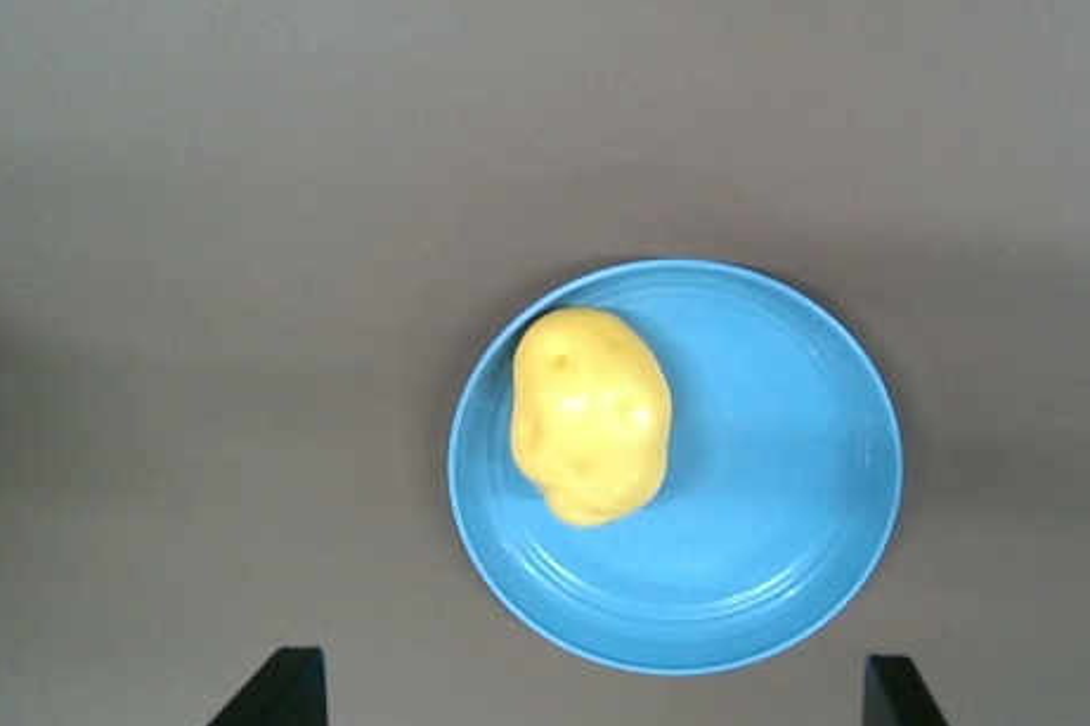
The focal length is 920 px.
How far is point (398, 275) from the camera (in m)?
0.401
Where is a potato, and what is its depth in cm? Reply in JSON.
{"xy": [589, 417], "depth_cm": 36.5}
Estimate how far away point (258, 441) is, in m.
0.423
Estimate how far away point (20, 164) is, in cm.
38.7
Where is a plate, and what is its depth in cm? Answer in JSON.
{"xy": [814, 481], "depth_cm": 42.1}
